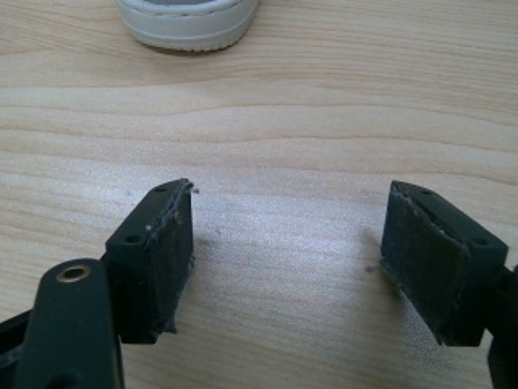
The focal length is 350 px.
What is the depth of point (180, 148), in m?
0.13
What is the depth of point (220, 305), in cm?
10.0
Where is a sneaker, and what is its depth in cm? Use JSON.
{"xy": [178, 25], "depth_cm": 13.6}
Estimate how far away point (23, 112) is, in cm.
13.4
